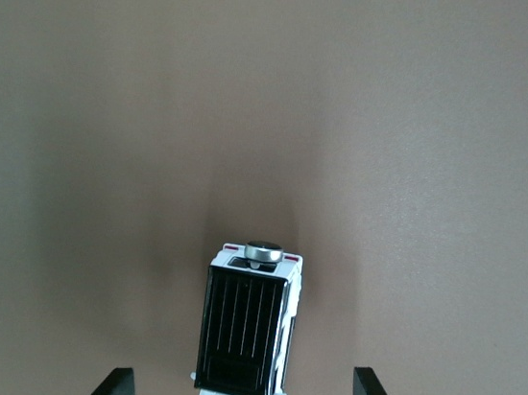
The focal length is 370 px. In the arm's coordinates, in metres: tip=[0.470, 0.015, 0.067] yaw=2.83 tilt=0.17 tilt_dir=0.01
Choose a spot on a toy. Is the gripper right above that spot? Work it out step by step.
Toy: at (246, 350)
Where the gripper would land: (257, 345)
Offset right in the image: about -0.006 m
Offset up in the image: about -0.004 m
Image right, in the arm's axes = (cos(yaw), sin(yaw)) = (cos(2.83), sin(2.83)) = (-0.952, 0.307)
Image up, in the arm's axes = (-sin(yaw), cos(yaw)) = (-0.307, -0.952)
Move = offset right * image right + offset up * image up = -0.006 * (-0.952, 0.307) + (-0.004) * (-0.307, -0.952) = (0.007, 0.002) m
Goal = tip + move = (0.470, 0.015) + (0.007, 0.002) = (0.477, 0.017) m
Length of the move = sqrt(0.007^2 + 0.002^2) = 0.007 m
Lined up (within 0.02 m)? 0.007 < 0.02, so yes
